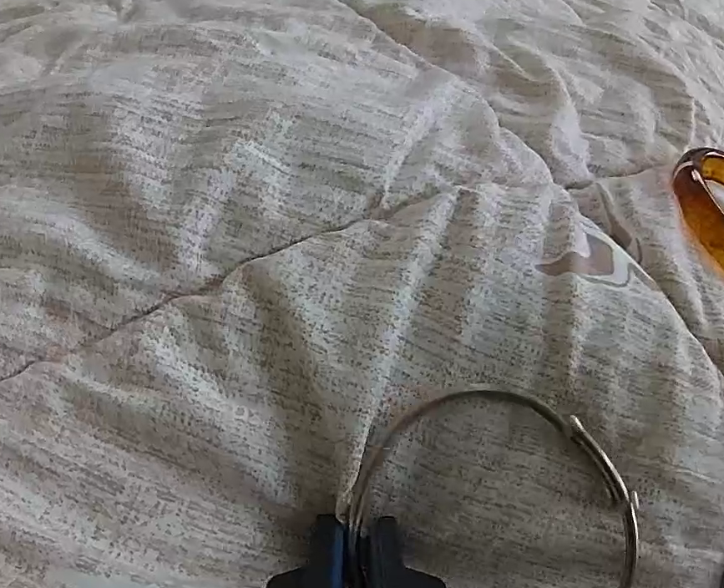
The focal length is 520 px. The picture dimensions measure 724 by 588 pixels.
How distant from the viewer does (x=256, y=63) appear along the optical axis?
16.4cm

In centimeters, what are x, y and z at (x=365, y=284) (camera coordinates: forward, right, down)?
(11.4, 0.1, -0.2)

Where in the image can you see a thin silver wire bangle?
[602, 461]

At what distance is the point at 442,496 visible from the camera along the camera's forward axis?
100 mm

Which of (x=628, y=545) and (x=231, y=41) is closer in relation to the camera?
(x=628, y=545)

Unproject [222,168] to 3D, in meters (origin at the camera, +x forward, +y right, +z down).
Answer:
(0.130, -0.036, -0.034)

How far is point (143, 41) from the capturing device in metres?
0.177

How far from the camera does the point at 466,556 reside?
0.096 metres

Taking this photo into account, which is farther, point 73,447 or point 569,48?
point 569,48

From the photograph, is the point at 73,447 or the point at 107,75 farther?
the point at 107,75

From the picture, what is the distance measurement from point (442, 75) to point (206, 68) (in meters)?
0.085

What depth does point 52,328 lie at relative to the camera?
0.106m

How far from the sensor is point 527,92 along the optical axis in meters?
0.184

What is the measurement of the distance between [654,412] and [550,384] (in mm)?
29

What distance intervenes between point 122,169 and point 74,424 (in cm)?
7.2

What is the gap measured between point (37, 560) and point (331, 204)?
0.104m

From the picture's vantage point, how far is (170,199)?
12.5 centimetres

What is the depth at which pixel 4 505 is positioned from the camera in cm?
8.2
